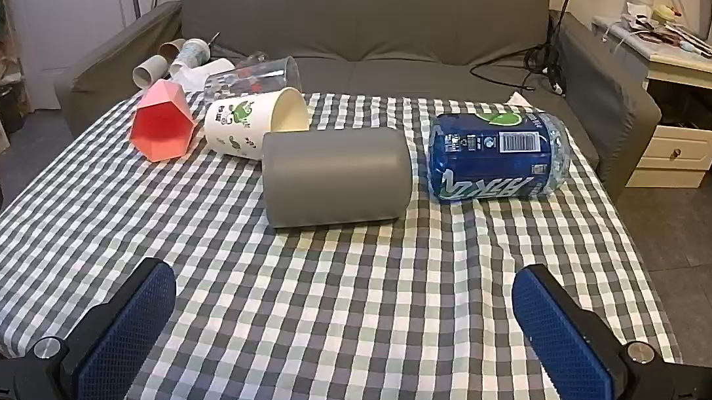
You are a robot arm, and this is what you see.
- Width of the blue can please.
(A) 6.9 cm
(B) 10.4 cm
- (A)
- Tell me the distance between the blue can at (494, 154) and the white paper cup at (235, 122).
(A) 39.8 cm
(B) 22.0 cm
- (B)
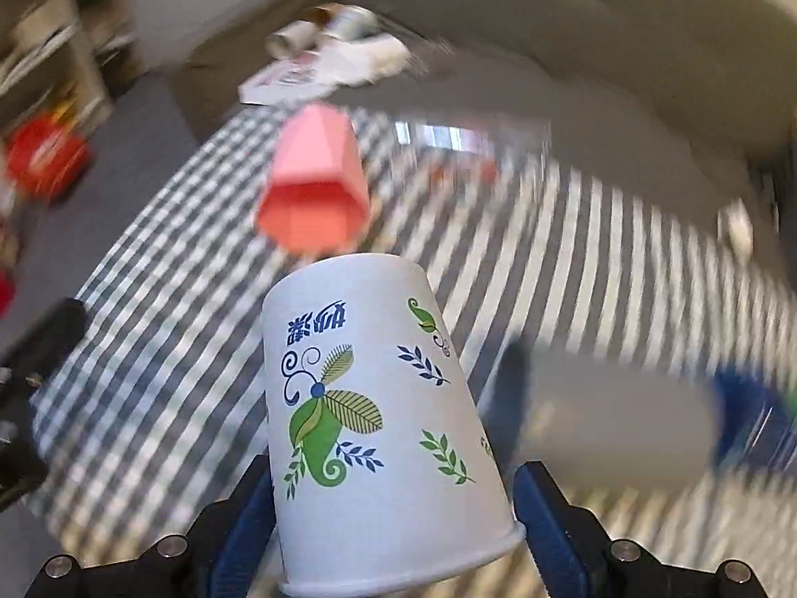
- Width of the white printed paper cup at (390, 494) please.
(A) 5.2 cm
(B) 7.8 cm
- (A)
